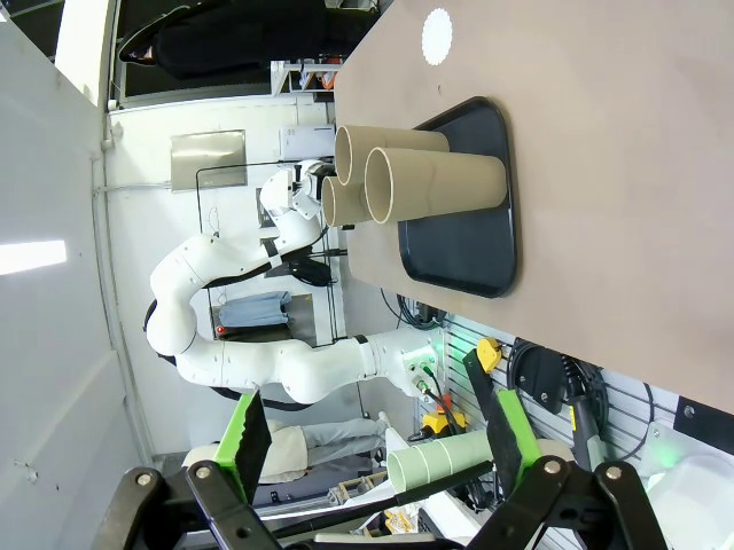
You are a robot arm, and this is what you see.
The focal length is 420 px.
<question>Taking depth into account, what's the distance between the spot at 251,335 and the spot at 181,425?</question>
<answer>1.43 m.</answer>
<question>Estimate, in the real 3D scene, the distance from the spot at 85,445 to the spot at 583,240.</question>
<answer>3.31 m.</answer>
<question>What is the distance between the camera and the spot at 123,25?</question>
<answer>3.29 m.</answer>
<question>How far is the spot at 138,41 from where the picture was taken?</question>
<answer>1.92 m.</answer>
